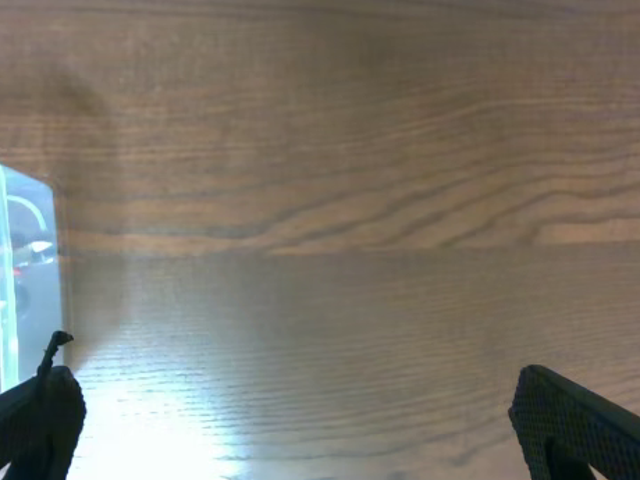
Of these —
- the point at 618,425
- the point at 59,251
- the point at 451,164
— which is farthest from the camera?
the point at 451,164

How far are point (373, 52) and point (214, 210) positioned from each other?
0.604 ft

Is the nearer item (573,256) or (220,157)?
(220,157)

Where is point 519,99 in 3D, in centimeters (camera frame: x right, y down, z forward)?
(16.8, -11.9, 38.9)

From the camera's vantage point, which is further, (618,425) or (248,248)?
(248,248)

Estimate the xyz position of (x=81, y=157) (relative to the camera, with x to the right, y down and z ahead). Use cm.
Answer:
(-18.7, -6.4, 34.2)

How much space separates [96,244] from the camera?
34.2cm

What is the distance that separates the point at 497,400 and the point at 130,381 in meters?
0.30

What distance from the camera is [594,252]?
395 mm

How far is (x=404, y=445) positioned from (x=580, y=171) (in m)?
0.27

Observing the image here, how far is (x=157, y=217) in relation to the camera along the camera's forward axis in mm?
349

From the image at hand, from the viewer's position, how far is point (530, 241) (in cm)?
38.8

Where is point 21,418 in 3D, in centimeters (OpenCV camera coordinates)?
(-5.0, 3.0, 7.2)

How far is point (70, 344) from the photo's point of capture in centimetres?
33.8

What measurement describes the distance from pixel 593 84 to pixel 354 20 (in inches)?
8.40

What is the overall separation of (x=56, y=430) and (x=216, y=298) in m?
0.27

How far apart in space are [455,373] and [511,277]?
0.09m

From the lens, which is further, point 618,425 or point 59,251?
point 59,251

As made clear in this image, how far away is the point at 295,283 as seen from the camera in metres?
0.36

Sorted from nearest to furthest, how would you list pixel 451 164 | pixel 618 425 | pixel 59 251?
1. pixel 618 425
2. pixel 59 251
3. pixel 451 164

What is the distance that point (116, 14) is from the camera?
34.7 centimetres

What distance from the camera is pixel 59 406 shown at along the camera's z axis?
0.08 m

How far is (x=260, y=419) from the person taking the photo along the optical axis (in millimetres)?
357
